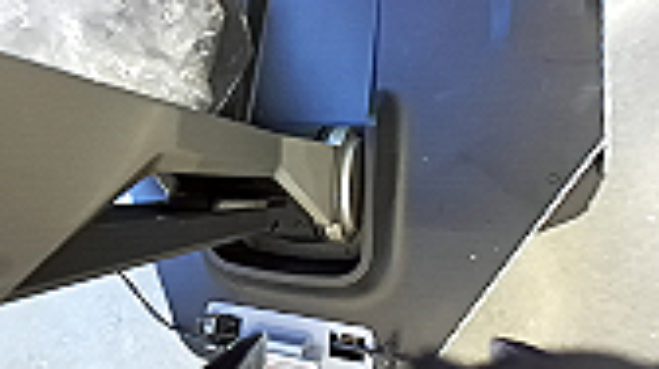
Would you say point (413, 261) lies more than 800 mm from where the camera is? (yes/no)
no
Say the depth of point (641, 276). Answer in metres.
about 0.559 m
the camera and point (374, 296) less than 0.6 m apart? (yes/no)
yes
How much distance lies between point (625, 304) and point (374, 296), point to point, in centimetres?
about 48.1 cm
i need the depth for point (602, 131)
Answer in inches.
about 12.9 in
